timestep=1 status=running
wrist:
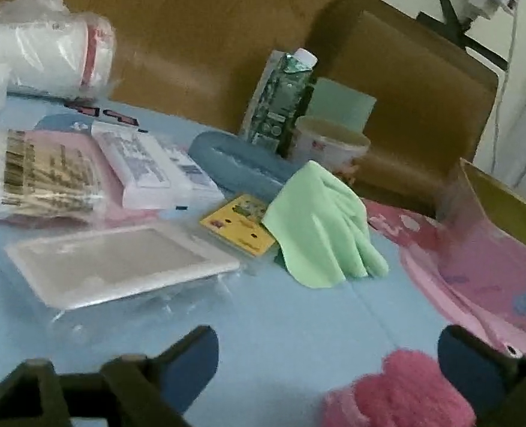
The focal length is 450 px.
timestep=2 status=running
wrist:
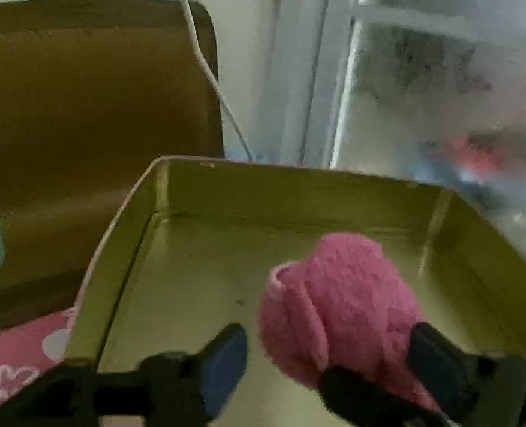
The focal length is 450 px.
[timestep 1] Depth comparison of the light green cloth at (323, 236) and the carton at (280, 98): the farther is the carton.
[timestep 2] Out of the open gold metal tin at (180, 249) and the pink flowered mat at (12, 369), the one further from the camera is the open gold metal tin.
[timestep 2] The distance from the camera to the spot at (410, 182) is 17 inches.
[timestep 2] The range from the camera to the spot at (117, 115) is 18 inches.
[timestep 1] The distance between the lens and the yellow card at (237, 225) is 12 inches.
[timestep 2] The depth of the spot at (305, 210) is 18 inches.
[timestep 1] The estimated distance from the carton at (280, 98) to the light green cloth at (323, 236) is 10 inches.
